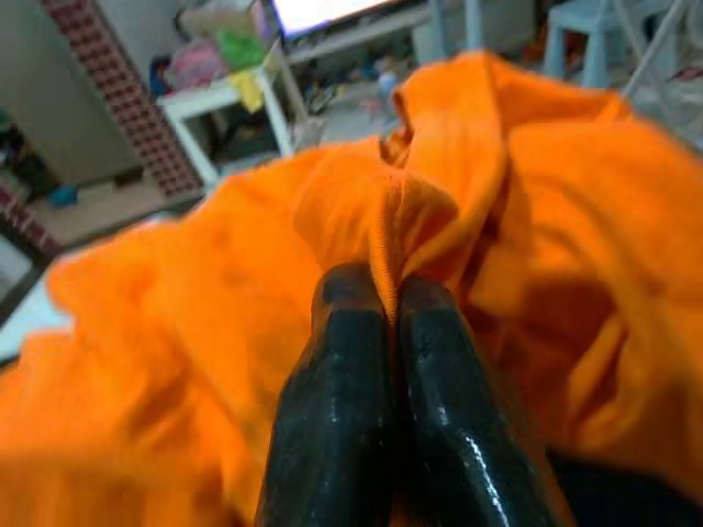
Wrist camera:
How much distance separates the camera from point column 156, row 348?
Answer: That's 11.5 centimeters.
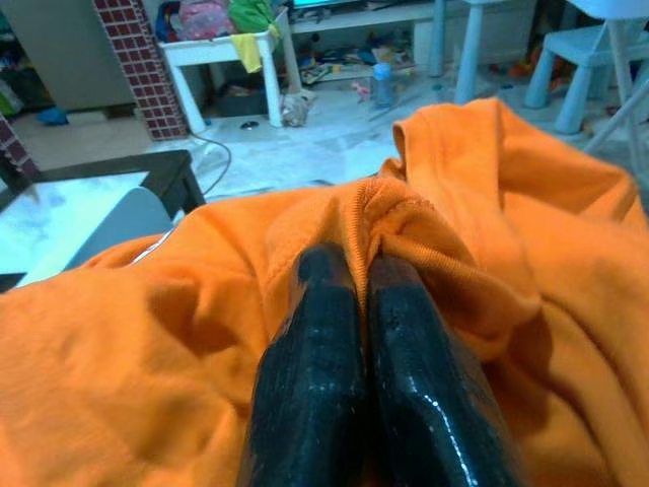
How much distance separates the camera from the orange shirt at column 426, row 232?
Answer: That's 9.4 centimeters.
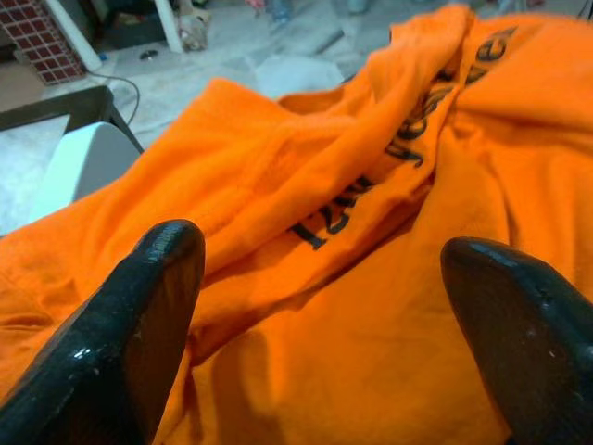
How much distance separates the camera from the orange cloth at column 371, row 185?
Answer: That's 14.7 centimeters.
